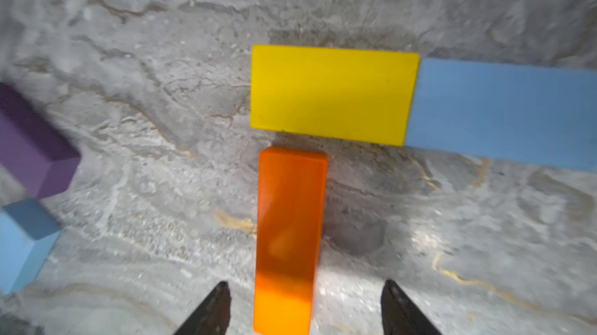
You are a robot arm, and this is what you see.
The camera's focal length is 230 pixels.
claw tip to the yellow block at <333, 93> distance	3.0 inches
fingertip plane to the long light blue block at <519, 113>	0.5 inches
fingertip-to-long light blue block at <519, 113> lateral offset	2.7 inches to the right
